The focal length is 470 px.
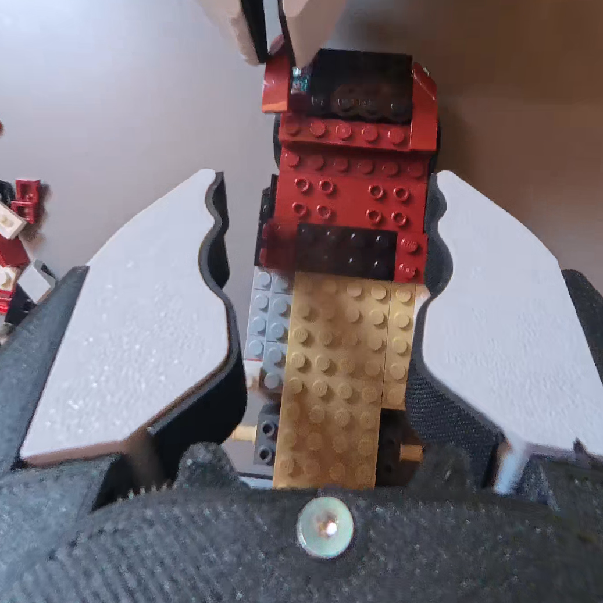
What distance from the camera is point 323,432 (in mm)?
161

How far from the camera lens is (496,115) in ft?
0.54

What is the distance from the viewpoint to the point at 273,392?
16.7 cm

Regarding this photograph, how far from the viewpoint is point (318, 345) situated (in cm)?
15.9

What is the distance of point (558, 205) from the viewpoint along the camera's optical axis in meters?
0.17

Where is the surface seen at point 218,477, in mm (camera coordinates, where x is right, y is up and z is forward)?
(-10, -20, 64)

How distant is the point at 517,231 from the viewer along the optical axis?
9.7 centimetres

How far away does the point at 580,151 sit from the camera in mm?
163

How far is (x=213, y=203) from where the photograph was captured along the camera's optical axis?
0.11m

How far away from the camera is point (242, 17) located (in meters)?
0.11
